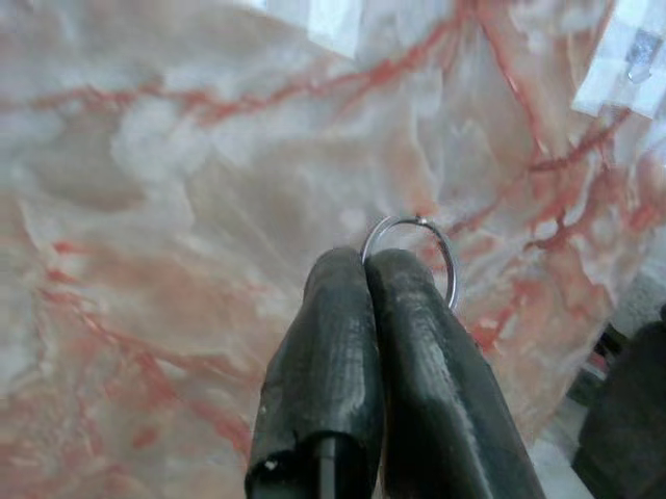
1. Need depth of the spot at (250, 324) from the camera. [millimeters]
349
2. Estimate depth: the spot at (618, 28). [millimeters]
327
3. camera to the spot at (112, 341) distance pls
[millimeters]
315
